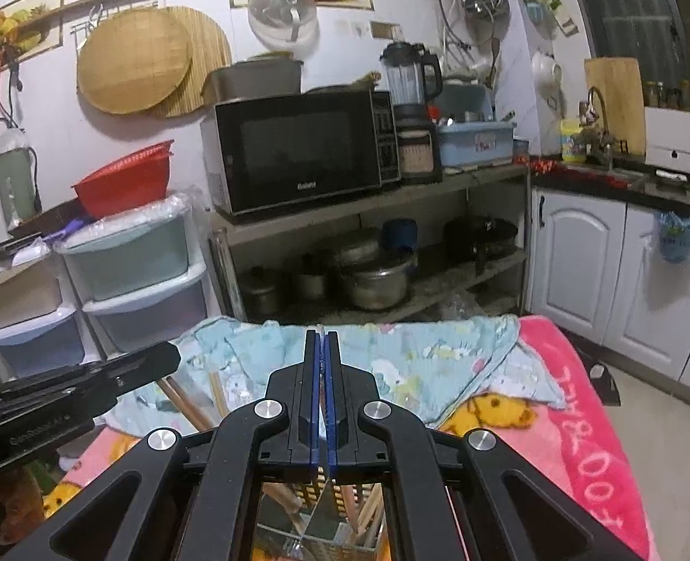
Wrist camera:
the point at (x=187, y=58) depth from viewpoint: 0.791m.
nearer of the point at (x=369, y=15) and the point at (x=70, y=294): The point at (x=70, y=294).
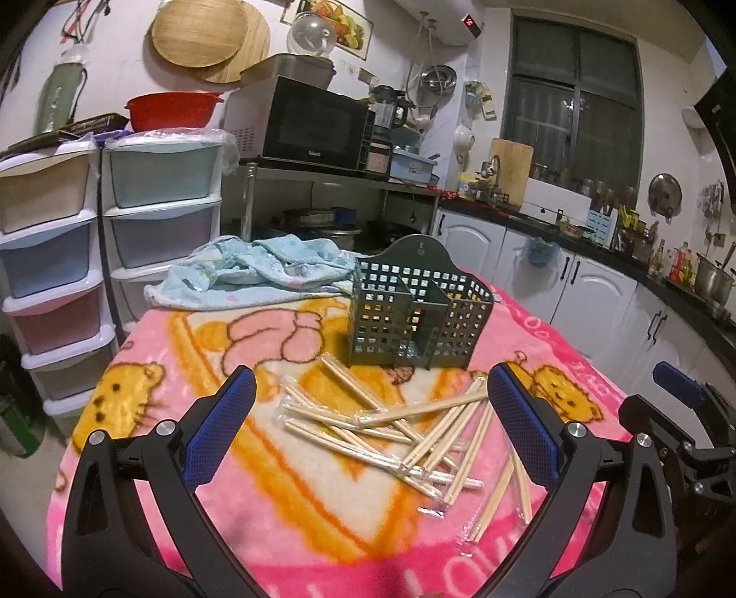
the metal shelf seen at (x=322, y=177) depth from viewpoint: 0.854m.
nearer of the dark green lattice utensil basket seen at (x=414, y=317) and the crumpled light-blue towel seen at (x=258, y=271): The dark green lattice utensil basket.
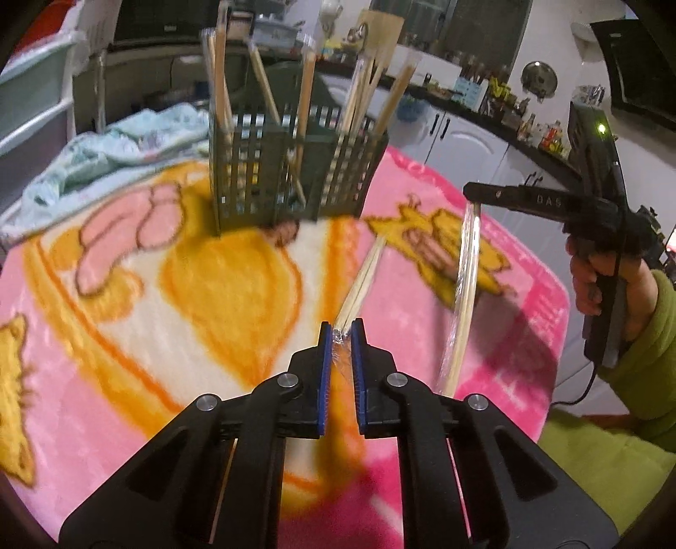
the point at (x=219, y=180) depth from viewpoint: 0.200m.
nearer of the point at (x=445, y=130) and the point at (x=241, y=225): The point at (x=241, y=225).
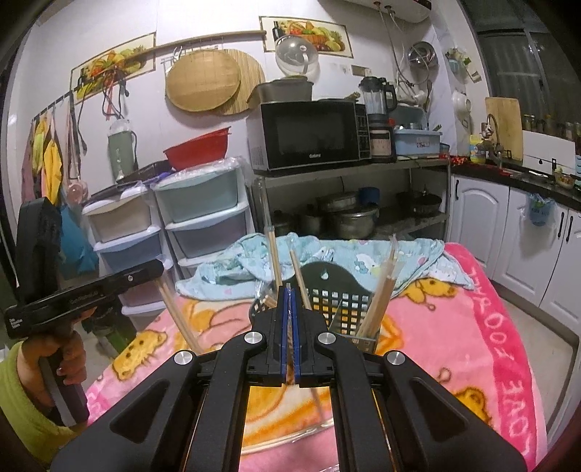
the black slotted utensil basket seen at (x=336, y=294) depth from viewpoint: 0.311m.
nearer of the point at (x=119, y=230) and the point at (x=246, y=375): The point at (x=246, y=375).
